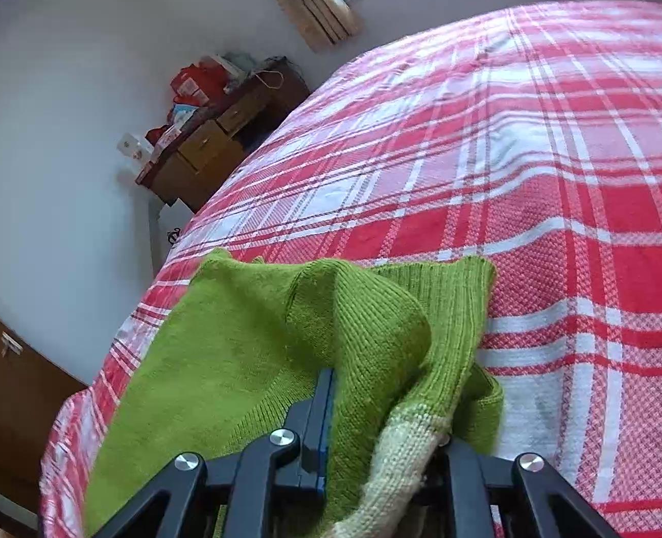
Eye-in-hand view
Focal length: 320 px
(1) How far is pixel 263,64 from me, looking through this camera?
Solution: 1782 mm.
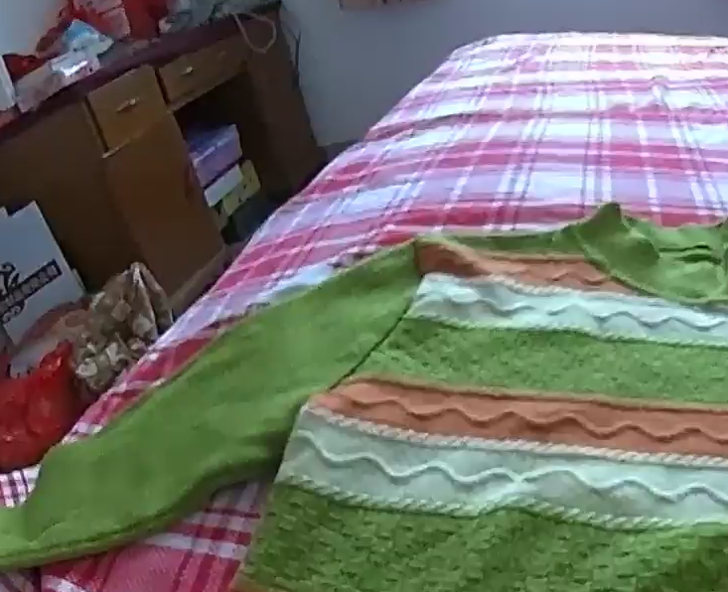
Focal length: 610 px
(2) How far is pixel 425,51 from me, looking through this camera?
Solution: 2154 mm.
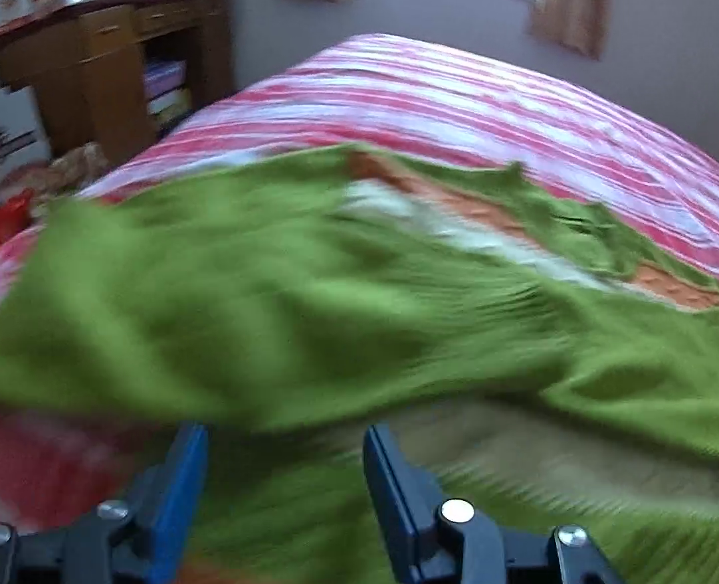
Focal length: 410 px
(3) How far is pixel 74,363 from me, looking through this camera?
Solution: 117 mm.
